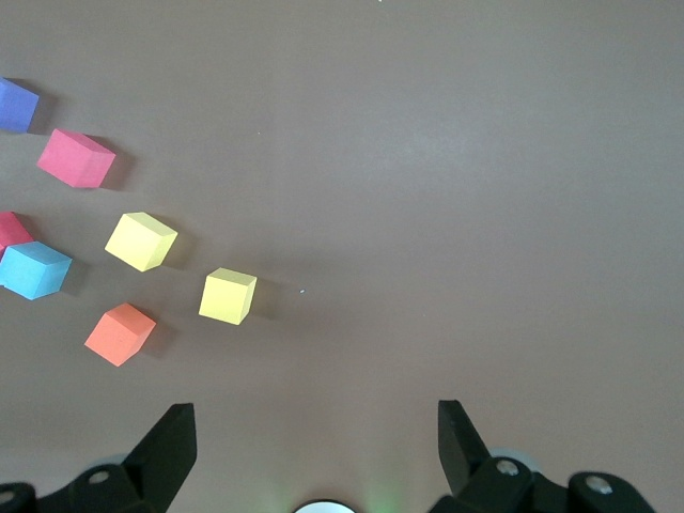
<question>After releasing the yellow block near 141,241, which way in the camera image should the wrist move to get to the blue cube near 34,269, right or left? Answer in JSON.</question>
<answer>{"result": "left"}</answer>
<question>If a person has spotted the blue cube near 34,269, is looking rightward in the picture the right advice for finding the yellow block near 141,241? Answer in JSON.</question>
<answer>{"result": "yes"}</answer>
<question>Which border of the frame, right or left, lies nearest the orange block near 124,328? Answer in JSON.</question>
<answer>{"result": "left"}</answer>
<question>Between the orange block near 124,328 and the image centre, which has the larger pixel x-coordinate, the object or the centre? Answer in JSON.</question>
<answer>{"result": "the centre"}</answer>
